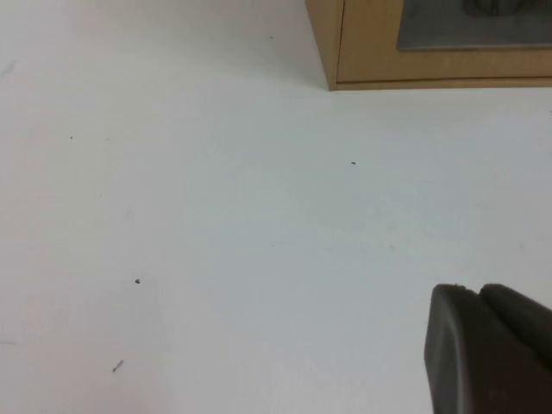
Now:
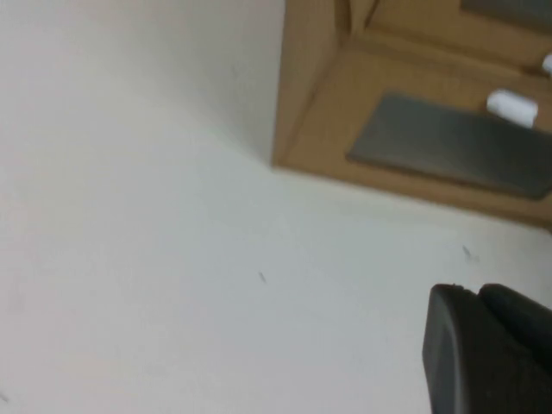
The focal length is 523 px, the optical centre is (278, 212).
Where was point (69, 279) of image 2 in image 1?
[145, 169]
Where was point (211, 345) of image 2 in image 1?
[295, 194]
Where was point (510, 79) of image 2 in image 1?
out of view
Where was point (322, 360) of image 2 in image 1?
[414, 190]
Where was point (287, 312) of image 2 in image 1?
[365, 162]
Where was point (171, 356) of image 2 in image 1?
[256, 207]
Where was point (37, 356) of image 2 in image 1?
[125, 223]
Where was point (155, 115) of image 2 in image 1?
[199, 59]
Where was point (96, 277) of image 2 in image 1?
[169, 164]
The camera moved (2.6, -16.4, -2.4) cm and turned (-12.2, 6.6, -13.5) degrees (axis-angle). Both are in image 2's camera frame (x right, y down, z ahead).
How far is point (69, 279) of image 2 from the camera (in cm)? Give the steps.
Same point in image 1: (145, 169)
Lens distortion: small
With the camera's turn undone = (145, 169) rotated by (12.2, -6.6, 13.5) degrees = (100, 10)
Parallax in y = 10 - 279 = -269 px
Pixels from centre = 10 - 212 = -202 px
Depth = (focal length * move down - pixels from centre * move ahead) / parallax = (523 * (-16.4) - (-202) * (-2.4)) / (-269) = (-8577.2 - 484.8) / (-269) = -9062 / (-269) = 33.7 cm
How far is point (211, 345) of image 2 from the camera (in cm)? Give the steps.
Same point in image 1: (295, 194)
Lens distortion: small
With the camera's turn undone = (295, 194) rotated by (12.2, -6.6, 13.5) degrees = (252, 78)
Parallax in y = 78 - 345 = -267 px
Pixels from centre = 78 - 212 = -134 px
Depth = (focal length * move down - pixels from centre * move ahead) / parallax = (523 * (-16.4) - (-134) * (-2.4)) / (-267) = (-8577.2 - 321.6) / (-267) = -8898.8 / (-267) = 33.3 cm
